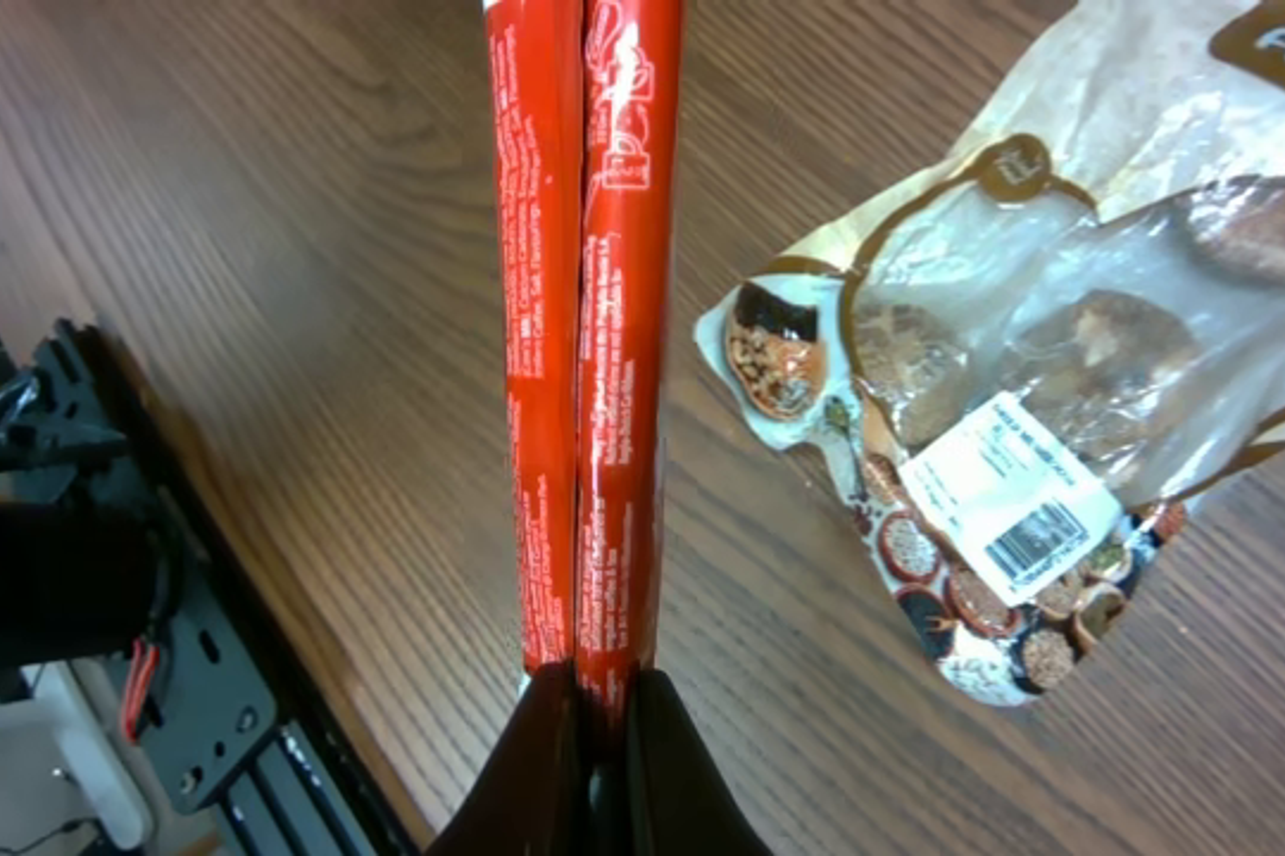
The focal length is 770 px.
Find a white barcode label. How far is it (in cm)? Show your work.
Position in the image: (998, 483)
Edge pixels: (950, 429), (1072, 563)
Size in pixels = √((1072 - 950)² + (563 - 429)²) = 181 px
Physical size ≈ 4.7 cm
Depth = focal length · physical size / size in pixels = 770 · 4.7 / 181 = 20.0 cm
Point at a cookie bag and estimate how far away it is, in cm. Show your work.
Position in the image: (1067, 329)
Edge pixels: (976, 121), (1253, 459)
Size in pixels = √((1253 - 976)² + (459 - 121)²) = 437 px
Physical size ≈ 12.8 cm
Depth = focal length · physical size / size in pixels = 770 · 12.8 / 437 = 22.6 cm
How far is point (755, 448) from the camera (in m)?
0.27
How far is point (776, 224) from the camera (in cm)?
27.8
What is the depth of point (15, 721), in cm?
162.1
